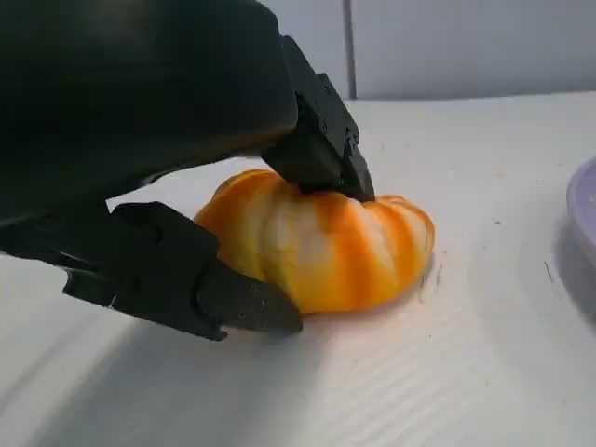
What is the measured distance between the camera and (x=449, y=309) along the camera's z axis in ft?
0.517

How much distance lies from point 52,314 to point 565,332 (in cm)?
23.7

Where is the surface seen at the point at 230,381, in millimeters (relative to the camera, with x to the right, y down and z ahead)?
(-28, 61, 141)

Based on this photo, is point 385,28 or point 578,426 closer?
point 578,426

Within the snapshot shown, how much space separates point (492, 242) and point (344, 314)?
93 mm

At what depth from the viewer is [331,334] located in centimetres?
15.5

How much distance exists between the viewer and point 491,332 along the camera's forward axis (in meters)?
0.145

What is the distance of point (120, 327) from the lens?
0.175 metres

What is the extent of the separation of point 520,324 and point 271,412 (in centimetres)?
10.3

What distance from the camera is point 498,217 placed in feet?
0.700

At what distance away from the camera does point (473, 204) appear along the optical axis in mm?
229

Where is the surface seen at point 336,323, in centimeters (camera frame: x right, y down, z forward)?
(1.5, 4.3, 15.9)

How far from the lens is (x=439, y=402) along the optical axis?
0.402 feet

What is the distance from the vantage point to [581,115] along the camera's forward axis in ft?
1.107

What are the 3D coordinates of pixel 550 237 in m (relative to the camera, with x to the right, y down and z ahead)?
(0.131, 0.006, 0.192)

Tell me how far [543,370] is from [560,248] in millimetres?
82

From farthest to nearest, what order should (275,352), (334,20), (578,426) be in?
(334,20)
(275,352)
(578,426)

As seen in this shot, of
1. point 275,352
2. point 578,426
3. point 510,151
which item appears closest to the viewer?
point 578,426

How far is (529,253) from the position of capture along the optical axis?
183 mm

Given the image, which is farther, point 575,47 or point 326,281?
point 575,47

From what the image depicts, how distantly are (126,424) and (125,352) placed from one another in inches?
1.44

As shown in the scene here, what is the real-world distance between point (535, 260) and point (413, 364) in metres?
0.091
